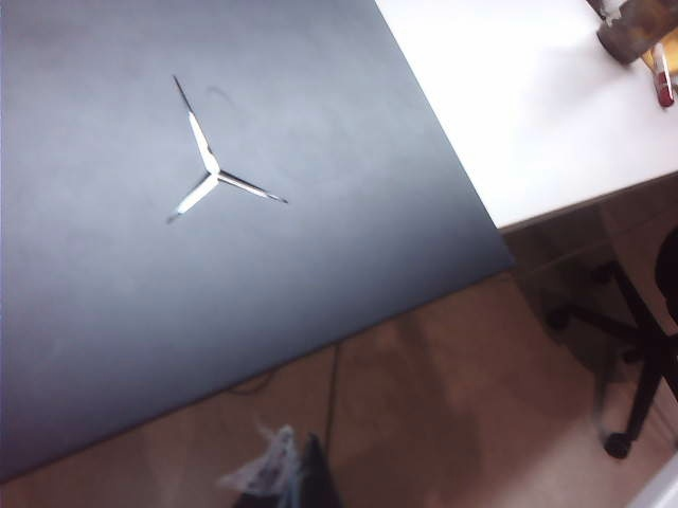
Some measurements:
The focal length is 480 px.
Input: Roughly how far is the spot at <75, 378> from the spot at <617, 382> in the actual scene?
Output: Roughly 1.72m.
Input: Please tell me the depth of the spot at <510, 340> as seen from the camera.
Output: Roughly 1.41m.
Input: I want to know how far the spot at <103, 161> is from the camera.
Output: Roughly 0.20m.
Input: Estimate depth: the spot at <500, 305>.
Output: Roughly 1.46m.
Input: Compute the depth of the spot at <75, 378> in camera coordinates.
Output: Roughly 0.16m.
